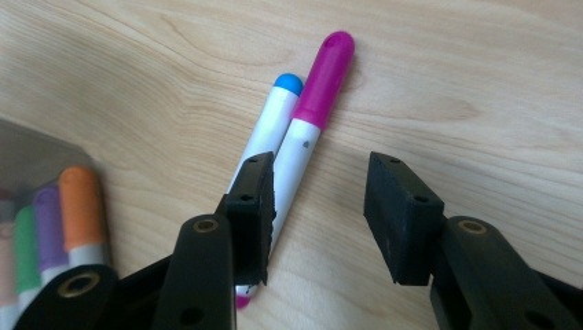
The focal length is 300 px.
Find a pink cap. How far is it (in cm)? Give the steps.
Pixel: (312, 110)
Opposite edges: (308, 121), (345, 32)
Size in pixels = √((345 − 308)² + (121 − 32)²) = 96 px
Physical size ≈ 4.5 cm
Distance from the camera = focal length × physical size ÷ size in pixels = 300 × 4.5 ÷ 96 = 14.1 cm
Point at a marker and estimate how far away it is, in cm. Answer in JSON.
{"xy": [84, 230], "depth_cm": 15.9}
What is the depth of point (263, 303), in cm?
14.0
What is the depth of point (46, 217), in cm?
16.3
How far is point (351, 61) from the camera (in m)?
0.139
